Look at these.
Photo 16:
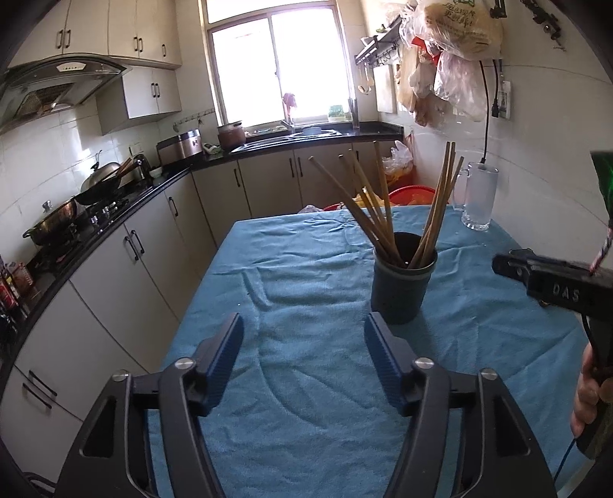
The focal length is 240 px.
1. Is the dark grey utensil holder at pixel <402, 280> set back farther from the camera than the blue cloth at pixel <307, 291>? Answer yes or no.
No.
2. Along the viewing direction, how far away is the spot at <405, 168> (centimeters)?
The spot at <405, 168> appears at a camera distance of 116.9 cm.
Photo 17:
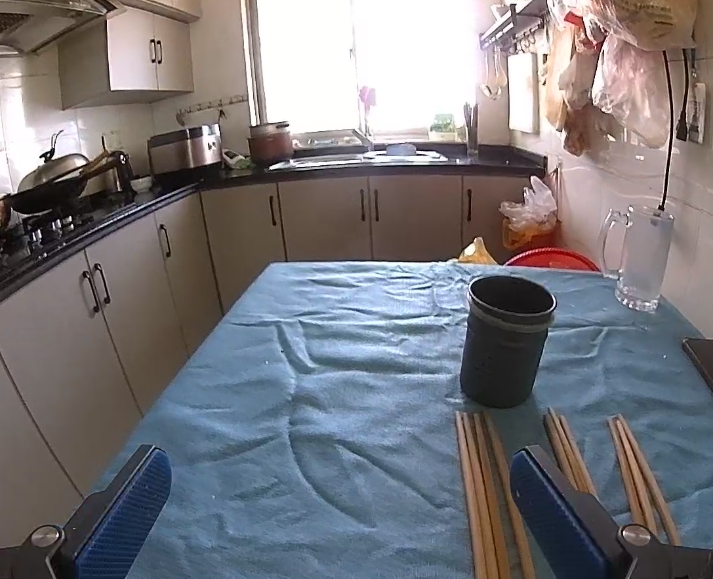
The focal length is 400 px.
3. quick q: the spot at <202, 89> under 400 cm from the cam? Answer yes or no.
Yes.
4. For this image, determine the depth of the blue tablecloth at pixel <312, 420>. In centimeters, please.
In this image, the depth of the blue tablecloth at pixel <312, 420> is roughly 34.3 cm.
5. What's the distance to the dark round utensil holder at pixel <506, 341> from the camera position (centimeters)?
Relative to the camera, the dark round utensil holder at pixel <506, 341> sits at a depth of 32.0 cm.
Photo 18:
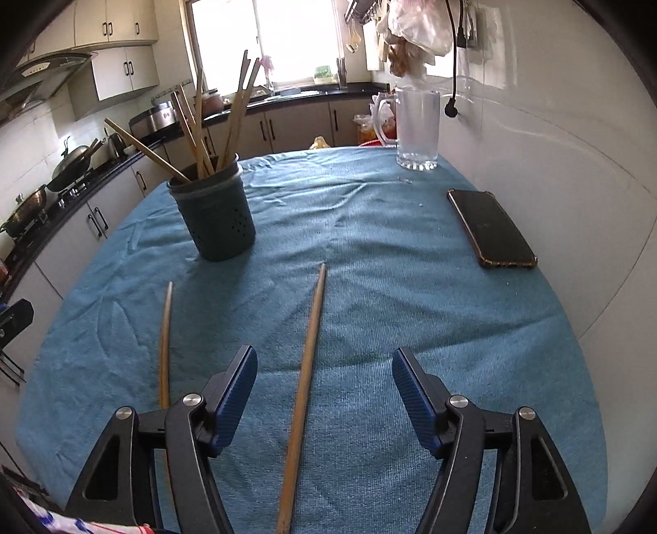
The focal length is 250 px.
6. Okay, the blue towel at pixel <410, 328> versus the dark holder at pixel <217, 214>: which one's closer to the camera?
Of the blue towel at pixel <410, 328> and the dark holder at pixel <217, 214>, the one in front from the camera's view is the blue towel.
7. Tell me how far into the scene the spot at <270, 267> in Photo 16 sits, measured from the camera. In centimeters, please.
From where the picture was taken, the spot at <270, 267> in Photo 16 is about 44.2 cm away.
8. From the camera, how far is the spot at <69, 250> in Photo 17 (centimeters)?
The photo places the spot at <69, 250> in Photo 17 at a depth of 87.7 cm.
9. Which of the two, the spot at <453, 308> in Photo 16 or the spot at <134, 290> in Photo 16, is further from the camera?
Comparing the spot at <453, 308> in Photo 16 with the spot at <134, 290> in Photo 16, the object at greater depth is the spot at <134, 290> in Photo 16.
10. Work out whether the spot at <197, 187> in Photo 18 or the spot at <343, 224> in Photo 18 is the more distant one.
Seen from the camera, of the spot at <197, 187> in Photo 18 and the spot at <343, 224> in Photo 18 the further one is the spot at <343, 224> in Photo 18.
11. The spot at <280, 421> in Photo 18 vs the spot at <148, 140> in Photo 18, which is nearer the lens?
Of the spot at <280, 421> in Photo 18 and the spot at <148, 140> in Photo 18, nearest the camera position is the spot at <280, 421> in Photo 18.
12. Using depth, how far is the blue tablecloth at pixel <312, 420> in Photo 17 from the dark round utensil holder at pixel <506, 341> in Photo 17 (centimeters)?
The actual distance between the blue tablecloth at pixel <312, 420> in Photo 17 and the dark round utensil holder at pixel <506, 341> in Photo 17 is close to 18.2 cm.
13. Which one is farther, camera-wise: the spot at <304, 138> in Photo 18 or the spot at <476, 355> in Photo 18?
Looking at the spot at <304, 138> in Photo 18 and the spot at <476, 355> in Photo 18, the one further back is the spot at <304, 138> in Photo 18.
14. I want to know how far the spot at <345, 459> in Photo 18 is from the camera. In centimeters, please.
In camera coordinates, the spot at <345, 459> in Photo 18 has a depth of 12.5 cm.
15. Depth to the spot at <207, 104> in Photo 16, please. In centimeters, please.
The distance from the camera to the spot at <207, 104> in Photo 16 is 159.8 cm.
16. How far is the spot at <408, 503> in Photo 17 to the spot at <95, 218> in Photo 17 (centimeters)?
A straight line from the spot at <408, 503> in Photo 17 to the spot at <95, 218> in Photo 17 would be 136.8 cm long.
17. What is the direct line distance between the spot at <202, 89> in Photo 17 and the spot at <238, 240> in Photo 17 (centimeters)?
Straight-line distance, the spot at <202, 89> in Photo 17 to the spot at <238, 240> in Photo 17: 100.0 cm.
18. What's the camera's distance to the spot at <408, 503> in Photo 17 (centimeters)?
The photo places the spot at <408, 503> in Photo 17 at a depth of 25.8 cm.
